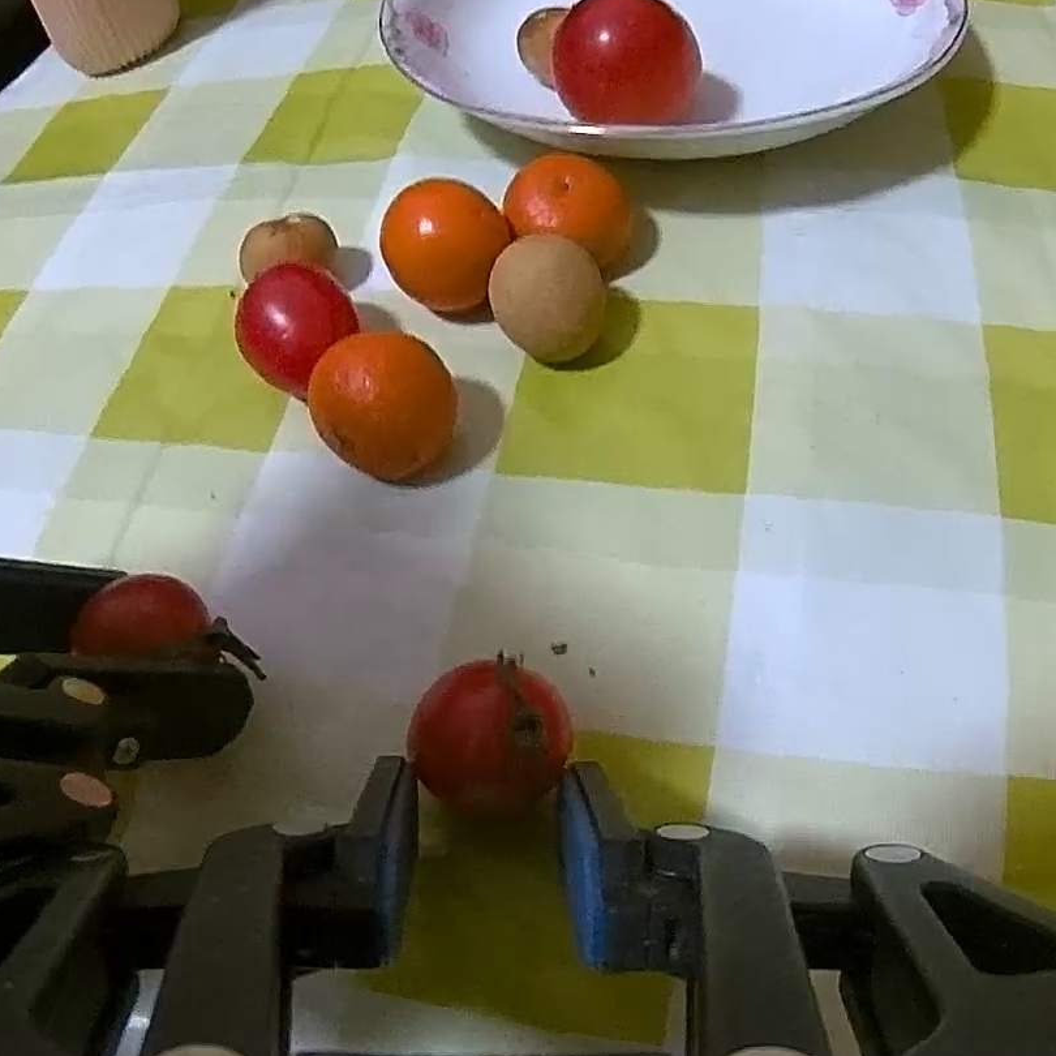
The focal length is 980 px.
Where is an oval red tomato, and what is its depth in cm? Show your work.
Location: (295, 314)
Endpoints: (252, 367), (330, 276)
Size in pixels = √((330 - 252)² + (367 - 276)²) = 120 px
True size ≈ 2.8 cm
Distance from the camera = focal length · true size / size in pixels = 980 · 2.8 / 120 = 22.9 cm
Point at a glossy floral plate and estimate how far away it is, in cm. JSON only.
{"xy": [816, 9], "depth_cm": 27.2}
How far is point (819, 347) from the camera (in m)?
0.214
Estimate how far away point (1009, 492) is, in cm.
18.5
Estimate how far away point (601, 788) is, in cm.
12.4
